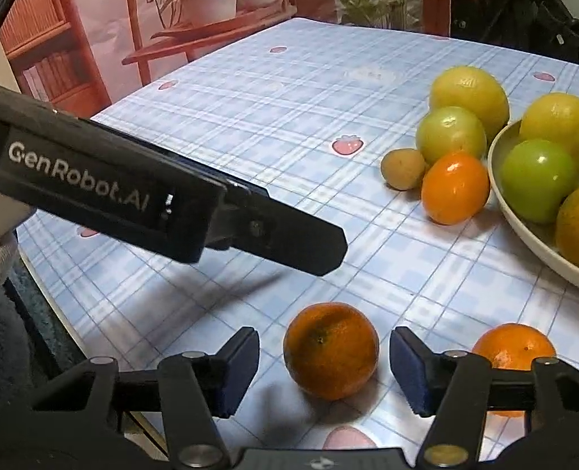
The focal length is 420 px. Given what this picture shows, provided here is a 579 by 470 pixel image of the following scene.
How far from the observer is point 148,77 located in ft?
3.195

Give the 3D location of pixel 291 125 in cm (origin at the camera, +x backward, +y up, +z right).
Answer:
(-35.9, 9.6, 0.1)

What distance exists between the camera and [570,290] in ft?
0.579

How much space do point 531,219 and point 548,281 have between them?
0.115 feet

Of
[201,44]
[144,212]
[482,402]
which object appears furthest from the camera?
[201,44]

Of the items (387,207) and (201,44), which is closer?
(387,207)

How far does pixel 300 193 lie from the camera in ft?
0.919

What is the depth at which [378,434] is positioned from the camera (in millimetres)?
150

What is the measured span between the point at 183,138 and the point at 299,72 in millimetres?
165

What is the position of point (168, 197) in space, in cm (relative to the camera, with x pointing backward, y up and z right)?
(-9.5, 0.9, -2.8)

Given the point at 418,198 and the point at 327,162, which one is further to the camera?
the point at 327,162

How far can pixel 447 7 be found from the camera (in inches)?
43.28

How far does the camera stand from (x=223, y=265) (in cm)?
24.3

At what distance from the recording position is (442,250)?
0.217 meters

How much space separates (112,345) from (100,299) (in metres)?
0.041

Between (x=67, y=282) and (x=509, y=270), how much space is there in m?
0.274

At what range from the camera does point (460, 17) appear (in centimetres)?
116.4
